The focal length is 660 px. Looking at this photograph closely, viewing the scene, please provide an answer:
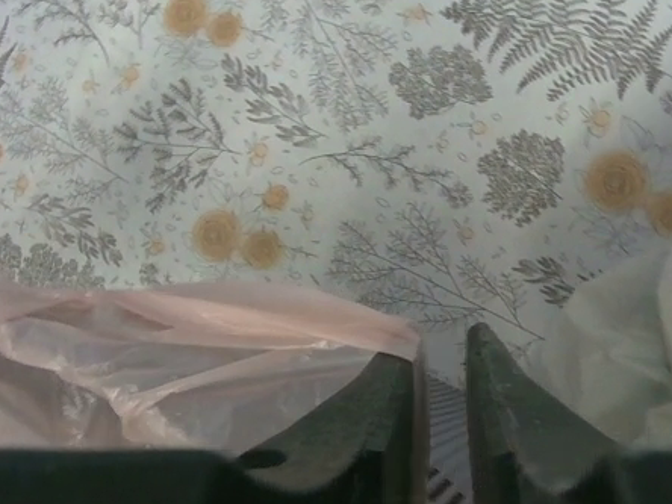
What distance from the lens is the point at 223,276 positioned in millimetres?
501

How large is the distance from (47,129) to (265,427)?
508mm

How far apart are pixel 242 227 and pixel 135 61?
0.568ft

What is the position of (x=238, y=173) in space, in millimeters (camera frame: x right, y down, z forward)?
(-70, -59, 506)

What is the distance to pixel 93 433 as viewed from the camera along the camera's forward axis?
0.166 metres

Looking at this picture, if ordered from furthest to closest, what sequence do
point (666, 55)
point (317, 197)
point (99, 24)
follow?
point (99, 24) → point (317, 197) → point (666, 55)

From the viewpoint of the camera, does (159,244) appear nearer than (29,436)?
No

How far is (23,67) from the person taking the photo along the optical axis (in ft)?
1.985

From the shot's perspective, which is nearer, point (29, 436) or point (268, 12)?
point (29, 436)

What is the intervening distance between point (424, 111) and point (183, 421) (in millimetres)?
341

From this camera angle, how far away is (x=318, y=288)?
0.469 meters

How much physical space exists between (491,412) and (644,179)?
0.349m

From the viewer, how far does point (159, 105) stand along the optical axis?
54.3 centimetres

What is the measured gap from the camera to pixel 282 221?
48.7 cm

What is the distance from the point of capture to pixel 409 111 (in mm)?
456

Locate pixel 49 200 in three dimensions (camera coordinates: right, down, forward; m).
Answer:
(-0.229, -0.042, 0.577)

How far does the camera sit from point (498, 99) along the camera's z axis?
43.0 centimetres

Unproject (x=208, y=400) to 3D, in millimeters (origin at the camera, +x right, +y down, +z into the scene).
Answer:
(-28, 33, 154)

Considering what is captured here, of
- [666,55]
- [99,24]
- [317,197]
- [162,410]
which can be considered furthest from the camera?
[99,24]

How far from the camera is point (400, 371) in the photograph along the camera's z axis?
0.356 feet

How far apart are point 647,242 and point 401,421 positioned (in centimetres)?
34.2

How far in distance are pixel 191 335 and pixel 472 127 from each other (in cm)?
32.0
